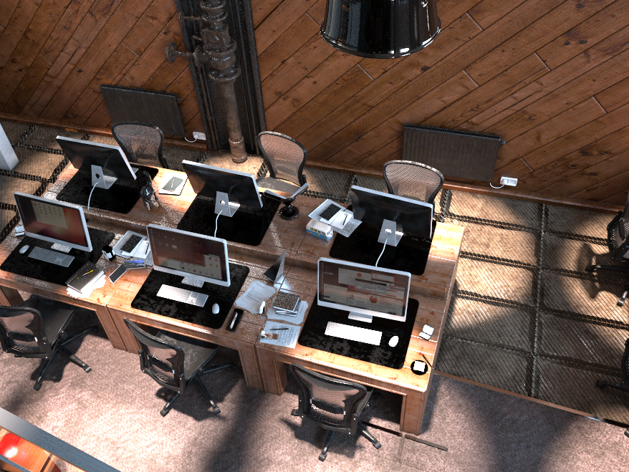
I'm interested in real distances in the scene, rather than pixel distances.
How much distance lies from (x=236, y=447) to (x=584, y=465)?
276 centimetres

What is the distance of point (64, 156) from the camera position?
7976 millimetres

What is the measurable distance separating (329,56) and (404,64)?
77 cm

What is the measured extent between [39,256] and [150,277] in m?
1.11

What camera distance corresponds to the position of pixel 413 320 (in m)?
5.14

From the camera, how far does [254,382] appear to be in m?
5.54

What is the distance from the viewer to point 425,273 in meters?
5.47

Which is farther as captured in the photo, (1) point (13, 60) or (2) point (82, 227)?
(1) point (13, 60)

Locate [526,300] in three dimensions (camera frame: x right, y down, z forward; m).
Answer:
(2.02, 0.62, 6.14)

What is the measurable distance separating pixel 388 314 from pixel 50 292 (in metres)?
2.97

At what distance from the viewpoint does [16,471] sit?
148 inches

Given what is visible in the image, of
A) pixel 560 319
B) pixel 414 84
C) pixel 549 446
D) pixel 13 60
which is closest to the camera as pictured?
pixel 549 446

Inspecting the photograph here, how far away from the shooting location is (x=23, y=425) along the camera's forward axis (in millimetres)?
3156

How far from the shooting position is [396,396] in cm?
551

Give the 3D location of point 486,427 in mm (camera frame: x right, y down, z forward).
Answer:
(1414, 1575, 5283)

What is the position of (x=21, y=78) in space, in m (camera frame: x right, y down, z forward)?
(-3.72, -2.01, 7.97)

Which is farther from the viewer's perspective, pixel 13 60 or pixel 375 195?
pixel 13 60

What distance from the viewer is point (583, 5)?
17.7 ft

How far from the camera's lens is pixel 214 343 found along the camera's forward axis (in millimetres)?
5249

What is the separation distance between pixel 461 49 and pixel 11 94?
19.1 feet

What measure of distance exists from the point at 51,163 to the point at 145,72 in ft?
5.76

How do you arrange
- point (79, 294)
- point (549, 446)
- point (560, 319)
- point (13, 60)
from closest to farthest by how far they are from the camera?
point (549, 446) → point (79, 294) → point (560, 319) → point (13, 60)
